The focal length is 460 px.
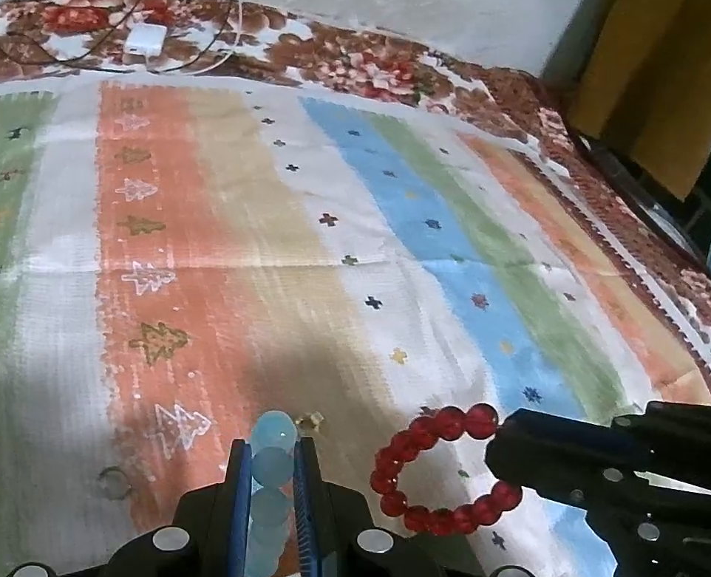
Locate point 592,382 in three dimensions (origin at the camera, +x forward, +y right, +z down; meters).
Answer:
(0.472, 0.281, 0.098)

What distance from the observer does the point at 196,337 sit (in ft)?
1.034

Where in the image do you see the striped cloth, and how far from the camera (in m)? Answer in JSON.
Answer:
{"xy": [42, 301], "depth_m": 0.282}

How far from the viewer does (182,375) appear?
11.36 inches

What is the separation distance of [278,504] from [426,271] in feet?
1.276

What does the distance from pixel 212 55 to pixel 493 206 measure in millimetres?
552

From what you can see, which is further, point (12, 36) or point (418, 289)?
point (12, 36)

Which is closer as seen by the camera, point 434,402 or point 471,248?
point 434,402

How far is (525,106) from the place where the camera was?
1131mm

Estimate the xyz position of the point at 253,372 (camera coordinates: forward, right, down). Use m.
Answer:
(0.314, -0.073, 0.060)

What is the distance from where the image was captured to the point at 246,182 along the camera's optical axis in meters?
0.488

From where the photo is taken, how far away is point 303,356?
1.128 ft

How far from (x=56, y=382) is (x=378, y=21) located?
1121mm

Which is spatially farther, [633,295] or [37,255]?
[633,295]

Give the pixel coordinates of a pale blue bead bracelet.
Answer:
(269, 507)

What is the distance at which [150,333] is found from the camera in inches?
11.93

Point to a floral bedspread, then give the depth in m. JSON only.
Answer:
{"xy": [338, 57], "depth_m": 0.892}

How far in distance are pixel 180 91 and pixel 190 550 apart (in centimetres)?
67.6

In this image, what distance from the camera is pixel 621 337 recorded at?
0.586 meters

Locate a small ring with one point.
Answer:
[114,483]

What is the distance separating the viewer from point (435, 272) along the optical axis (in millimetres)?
487
